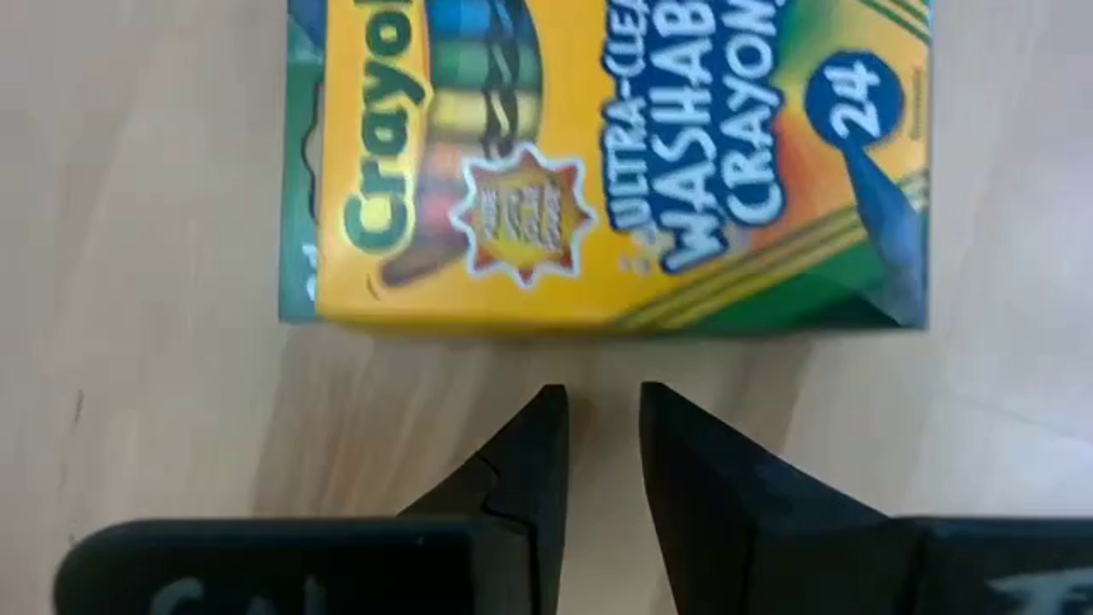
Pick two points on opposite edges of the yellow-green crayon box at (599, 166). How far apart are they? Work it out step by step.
True size ≈ 8.6 cm
Opposite edges: (323, 166), (926, 166)
Size in pixels = 926 - 323 = 603 px
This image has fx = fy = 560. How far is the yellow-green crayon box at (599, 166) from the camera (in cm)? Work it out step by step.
Distance from the camera = focal length · true size / size in pixels = 560 · 8.6 / 603 = 8.0 cm
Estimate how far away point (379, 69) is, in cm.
7.8
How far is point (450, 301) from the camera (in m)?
0.077
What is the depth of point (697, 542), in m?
0.074
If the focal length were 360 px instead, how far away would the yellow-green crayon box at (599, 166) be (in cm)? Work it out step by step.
Distance from the camera = focal length · true size / size in pixels = 360 · 8.6 / 603 = 5.1 cm
